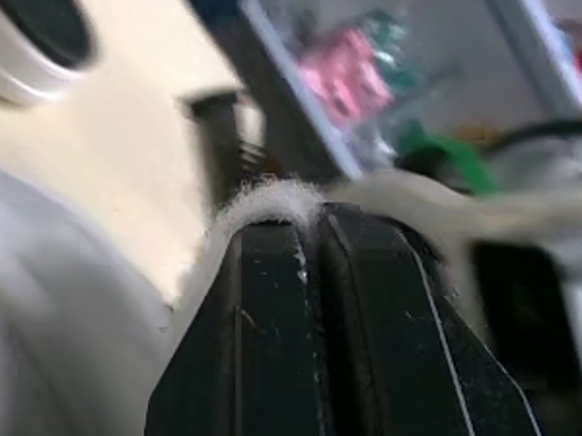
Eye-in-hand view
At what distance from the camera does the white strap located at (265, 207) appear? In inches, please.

3.7

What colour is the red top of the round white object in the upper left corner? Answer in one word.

Black

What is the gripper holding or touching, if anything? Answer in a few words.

A fuzzy, whitish band

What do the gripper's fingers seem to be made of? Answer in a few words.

Hard plastic or similar

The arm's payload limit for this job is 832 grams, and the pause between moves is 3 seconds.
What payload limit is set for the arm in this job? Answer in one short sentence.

The payload limit is 832 grams.

